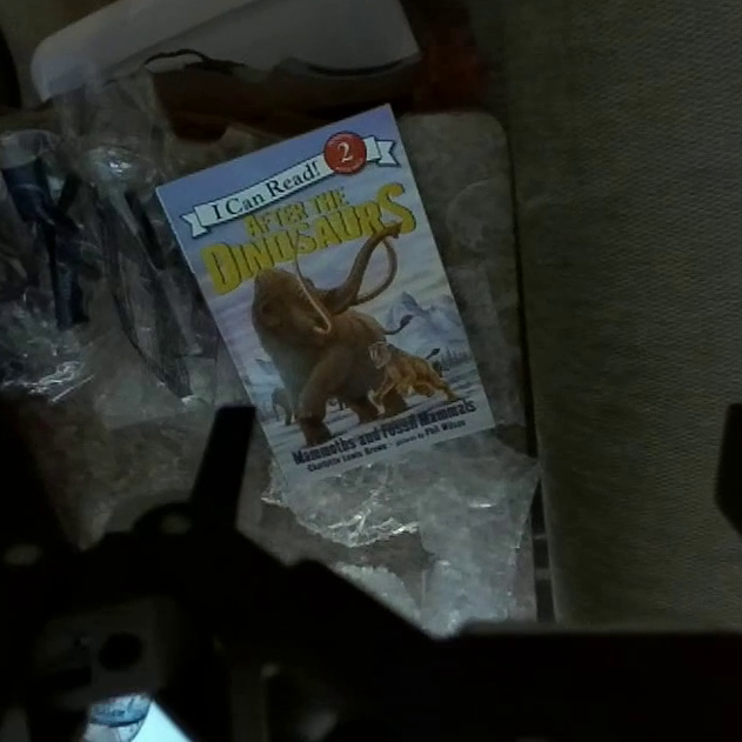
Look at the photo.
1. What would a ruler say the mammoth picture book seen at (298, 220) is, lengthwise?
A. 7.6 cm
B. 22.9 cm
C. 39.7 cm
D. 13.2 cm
B
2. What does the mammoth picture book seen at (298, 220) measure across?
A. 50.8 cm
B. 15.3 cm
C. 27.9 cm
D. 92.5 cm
B
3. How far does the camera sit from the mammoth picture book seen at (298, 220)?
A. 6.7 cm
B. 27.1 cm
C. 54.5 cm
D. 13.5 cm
C
